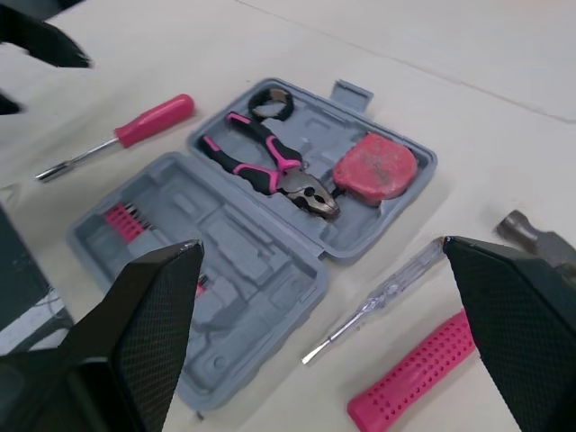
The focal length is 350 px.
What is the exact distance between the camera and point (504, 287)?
7.4 centimetres

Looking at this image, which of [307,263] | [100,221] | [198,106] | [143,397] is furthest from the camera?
[198,106]

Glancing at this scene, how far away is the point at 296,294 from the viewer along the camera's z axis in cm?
24.1

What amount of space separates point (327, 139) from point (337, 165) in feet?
0.13

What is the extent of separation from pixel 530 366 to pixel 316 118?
294 mm

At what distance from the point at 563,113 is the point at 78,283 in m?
0.44

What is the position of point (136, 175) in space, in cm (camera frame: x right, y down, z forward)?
(-13.9, -3.9, 32.1)

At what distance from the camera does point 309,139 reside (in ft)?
1.03

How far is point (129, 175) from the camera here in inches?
13.88

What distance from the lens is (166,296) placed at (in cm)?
7.4

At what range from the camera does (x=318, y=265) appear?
0.24 m

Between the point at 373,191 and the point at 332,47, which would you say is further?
the point at 332,47

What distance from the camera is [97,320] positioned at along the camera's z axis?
6.1cm

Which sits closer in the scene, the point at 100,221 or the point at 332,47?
the point at 100,221

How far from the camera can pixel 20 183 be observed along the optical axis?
36.9cm

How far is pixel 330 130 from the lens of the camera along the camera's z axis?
0.32m

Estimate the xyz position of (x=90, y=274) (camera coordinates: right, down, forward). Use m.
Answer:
(-0.163, 0.047, 0.289)

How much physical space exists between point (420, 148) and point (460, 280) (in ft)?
0.70

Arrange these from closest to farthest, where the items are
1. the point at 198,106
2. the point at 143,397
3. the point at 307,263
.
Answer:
the point at 143,397, the point at 307,263, the point at 198,106

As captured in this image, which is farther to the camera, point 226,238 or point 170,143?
point 170,143

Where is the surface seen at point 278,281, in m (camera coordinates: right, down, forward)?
(-0.007, 0.045, 0.251)

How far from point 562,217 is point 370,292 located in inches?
6.02
